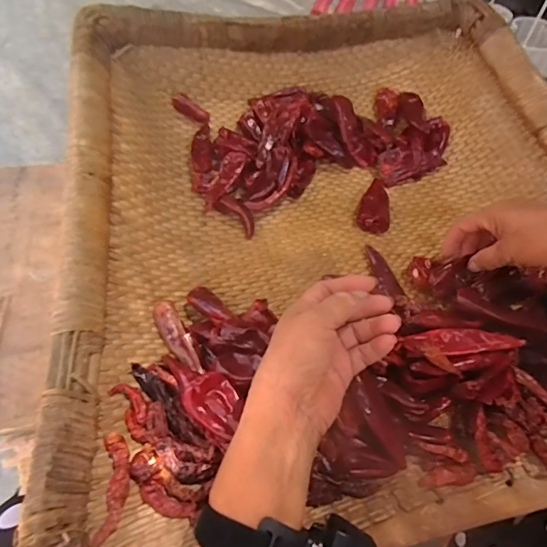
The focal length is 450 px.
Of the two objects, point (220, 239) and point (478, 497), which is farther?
point (220, 239)

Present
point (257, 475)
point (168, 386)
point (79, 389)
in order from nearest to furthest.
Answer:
point (257, 475) → point (79, 389) → point (168, 386)

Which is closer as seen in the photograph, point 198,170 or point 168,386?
point 168,386

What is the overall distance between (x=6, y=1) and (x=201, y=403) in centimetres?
212.4

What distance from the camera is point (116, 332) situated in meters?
0.396

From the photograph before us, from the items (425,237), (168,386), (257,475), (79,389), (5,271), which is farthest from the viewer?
(425,237)

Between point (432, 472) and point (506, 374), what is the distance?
108mm

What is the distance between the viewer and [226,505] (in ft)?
0.851

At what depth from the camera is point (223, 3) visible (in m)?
1.839

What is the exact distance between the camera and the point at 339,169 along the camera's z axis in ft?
1.947

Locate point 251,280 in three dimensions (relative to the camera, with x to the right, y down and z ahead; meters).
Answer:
(-0.024, 0.008, 0.488)

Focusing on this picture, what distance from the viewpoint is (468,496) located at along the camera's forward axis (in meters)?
0.345

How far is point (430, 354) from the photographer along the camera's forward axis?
1.255 feet

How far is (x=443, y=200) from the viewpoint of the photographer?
1.896 feet

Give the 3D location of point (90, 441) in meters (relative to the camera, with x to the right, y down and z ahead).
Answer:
(-0.133, 0.122, 0.325)

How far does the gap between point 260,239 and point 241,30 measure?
262mm

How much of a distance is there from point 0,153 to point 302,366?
1.298 meters

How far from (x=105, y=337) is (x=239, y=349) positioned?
11.6 centimetres

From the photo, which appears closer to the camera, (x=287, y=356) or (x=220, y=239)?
(x=287, y=356)

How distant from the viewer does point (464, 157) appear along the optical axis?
0.599 metres

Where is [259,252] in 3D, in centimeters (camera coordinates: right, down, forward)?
(-1.6, -2.4, 51.2)

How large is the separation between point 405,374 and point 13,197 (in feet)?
1.638

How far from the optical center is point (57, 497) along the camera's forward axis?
0.948 ft
